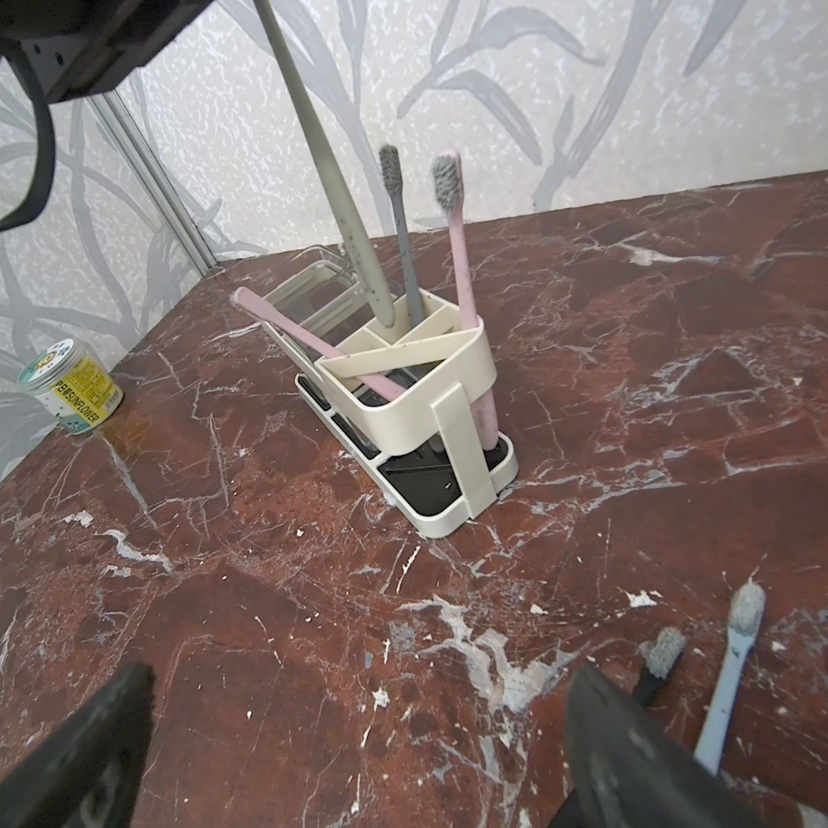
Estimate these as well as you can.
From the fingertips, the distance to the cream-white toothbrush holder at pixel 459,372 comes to 172 mm.
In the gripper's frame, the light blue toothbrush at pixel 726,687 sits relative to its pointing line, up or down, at 97 mm down.
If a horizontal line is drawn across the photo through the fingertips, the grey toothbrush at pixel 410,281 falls above it.
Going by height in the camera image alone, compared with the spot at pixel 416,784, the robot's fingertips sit higher.
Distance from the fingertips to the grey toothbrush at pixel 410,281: 228 mm.
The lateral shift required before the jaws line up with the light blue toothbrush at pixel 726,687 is 158 mm to the right.
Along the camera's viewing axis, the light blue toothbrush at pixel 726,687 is 198 mm out.
